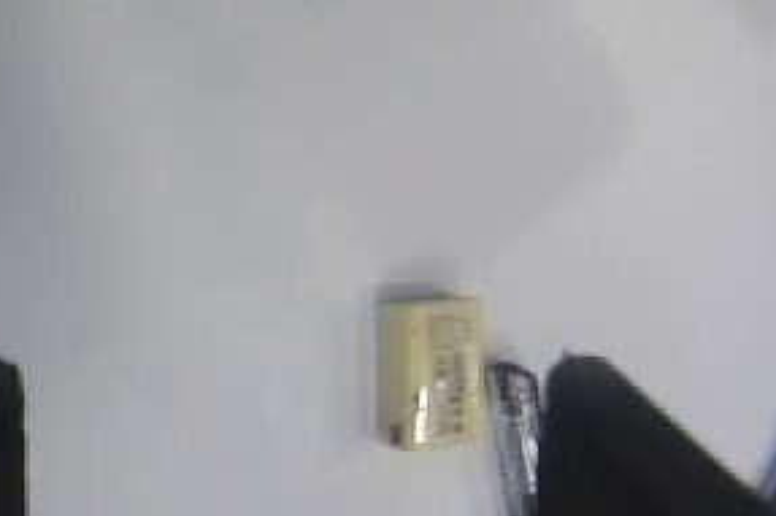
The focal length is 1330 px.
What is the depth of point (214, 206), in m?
0.28
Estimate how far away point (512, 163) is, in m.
0.33
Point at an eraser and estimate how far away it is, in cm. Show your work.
Position in the image: (428, 363)
Edges: (374, 367), (485, 367)
Apparent size = 485 − 374 = 111 px
True size ≈ 2.6 cm
Depth = focal length × true size ÷ apparent size = 1330 × 2.6 ÷ 111 = 31.2 cm
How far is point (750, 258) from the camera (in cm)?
37.4
